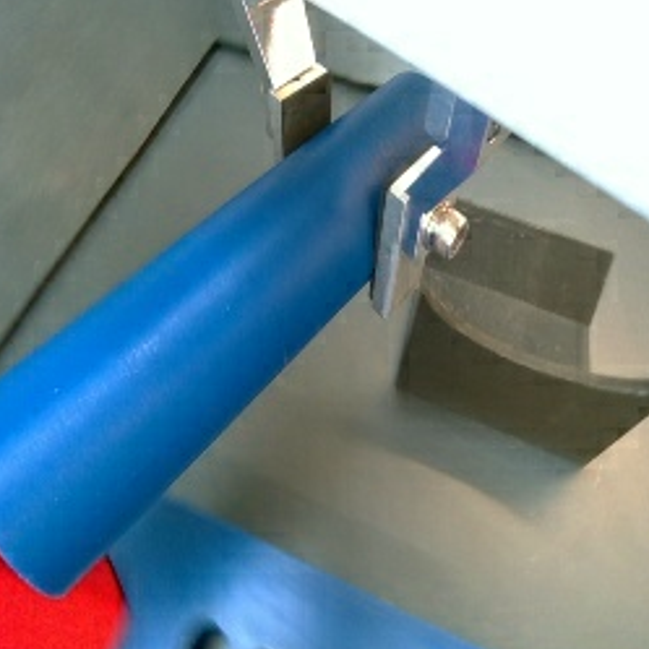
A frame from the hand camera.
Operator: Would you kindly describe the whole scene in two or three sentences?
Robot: A smooth blue cylinder is held at an angle between metal gripper fingers, one of which has a shiny screw. Behind it is a grey surface with a dark grey piece that has a curved edge. A flat blue area and something red are visible along the bottom, and a plain white area fills the top right corner.
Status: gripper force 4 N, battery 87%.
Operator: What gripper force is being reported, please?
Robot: 4 N
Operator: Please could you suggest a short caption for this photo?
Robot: Blue cylinder between metal gripper fingers
Operator: Estimate the distance that separates the surface at (74, 27) and the long plain blue cylinder seen at (217, 342). (in metres) Leave out the unit.
Robot: 0.318
Operator: Estimate the camera's range to the surface at (295, 220). (in metres) Leave out the unit.
Robot: 0.122
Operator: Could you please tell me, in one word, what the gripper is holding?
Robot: Cylinder
